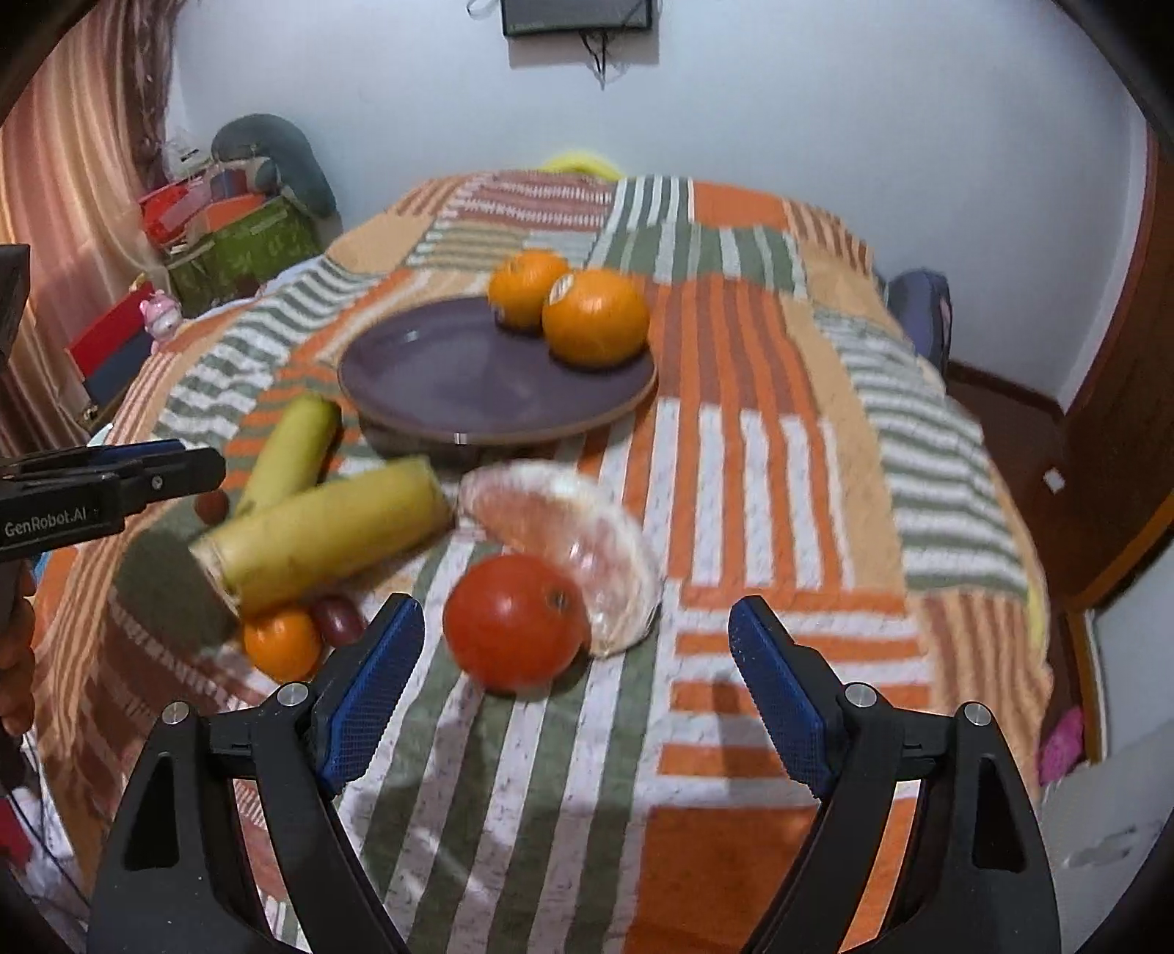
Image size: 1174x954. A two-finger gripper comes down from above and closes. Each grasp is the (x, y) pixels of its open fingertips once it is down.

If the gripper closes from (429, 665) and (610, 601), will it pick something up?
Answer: Yes

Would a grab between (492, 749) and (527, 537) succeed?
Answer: Yes

